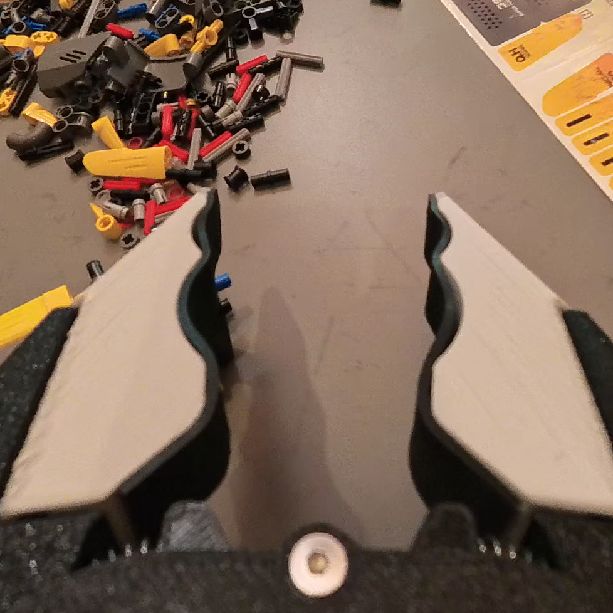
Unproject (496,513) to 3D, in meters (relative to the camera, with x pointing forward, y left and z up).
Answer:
(0.069, -0.025, -0.027)

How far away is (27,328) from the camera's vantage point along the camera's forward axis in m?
0.18

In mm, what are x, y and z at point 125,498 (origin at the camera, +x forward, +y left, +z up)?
(67, 22, -23)

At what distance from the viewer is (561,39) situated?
8.08 inches

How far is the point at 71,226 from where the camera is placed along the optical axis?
216 mm

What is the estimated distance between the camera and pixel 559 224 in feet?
0.58

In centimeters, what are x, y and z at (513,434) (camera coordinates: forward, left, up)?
(7.1, -2.9, -1.7)

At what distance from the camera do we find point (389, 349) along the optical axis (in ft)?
0.57

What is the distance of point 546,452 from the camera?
0.226 feet

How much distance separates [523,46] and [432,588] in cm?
22.8

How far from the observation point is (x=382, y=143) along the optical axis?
0.670 ft

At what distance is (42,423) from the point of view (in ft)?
0.25

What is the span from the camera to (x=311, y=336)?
18.0cm
